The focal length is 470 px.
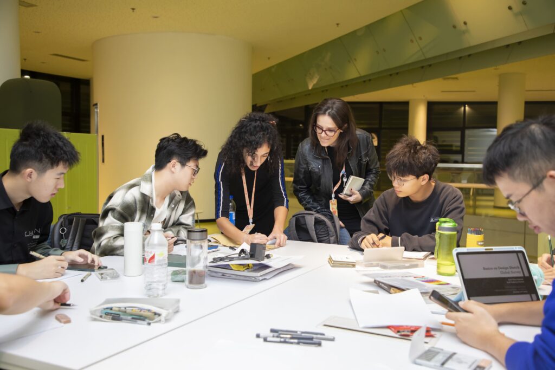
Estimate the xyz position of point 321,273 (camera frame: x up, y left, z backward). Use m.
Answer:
(-0.38, -0.19, -2.03)

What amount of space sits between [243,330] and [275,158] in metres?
1.87

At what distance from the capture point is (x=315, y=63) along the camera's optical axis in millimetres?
10375

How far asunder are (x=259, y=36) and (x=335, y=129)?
5.77 meters

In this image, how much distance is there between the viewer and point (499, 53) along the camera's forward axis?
7.03 meters

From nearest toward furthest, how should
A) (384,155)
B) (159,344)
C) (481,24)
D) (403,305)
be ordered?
(159,344)
(403,305)
(481,24)
(384,155)

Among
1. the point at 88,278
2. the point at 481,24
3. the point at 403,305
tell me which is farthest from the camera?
the point at 481,24

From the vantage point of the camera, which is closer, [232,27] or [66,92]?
[232,27]

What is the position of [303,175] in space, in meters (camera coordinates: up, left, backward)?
(0.06, -0.18, -3.29)

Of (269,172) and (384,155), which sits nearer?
(269,172)

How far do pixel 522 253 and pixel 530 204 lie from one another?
0.57 meters

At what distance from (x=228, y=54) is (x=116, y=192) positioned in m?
6.58

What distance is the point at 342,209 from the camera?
3.27m

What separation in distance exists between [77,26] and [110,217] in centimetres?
672

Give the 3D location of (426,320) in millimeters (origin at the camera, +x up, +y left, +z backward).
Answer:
(-401, -441, -1392)

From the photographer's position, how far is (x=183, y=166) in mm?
2453

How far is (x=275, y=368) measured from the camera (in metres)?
1.10

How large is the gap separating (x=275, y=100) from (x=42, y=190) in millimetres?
11263

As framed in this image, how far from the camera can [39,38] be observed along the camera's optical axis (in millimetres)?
8742

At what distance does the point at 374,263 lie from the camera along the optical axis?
82.9 inches

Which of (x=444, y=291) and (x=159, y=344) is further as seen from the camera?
(x=444, y=291)

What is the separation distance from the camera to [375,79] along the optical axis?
32.3ft

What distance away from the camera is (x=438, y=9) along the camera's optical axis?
685cm
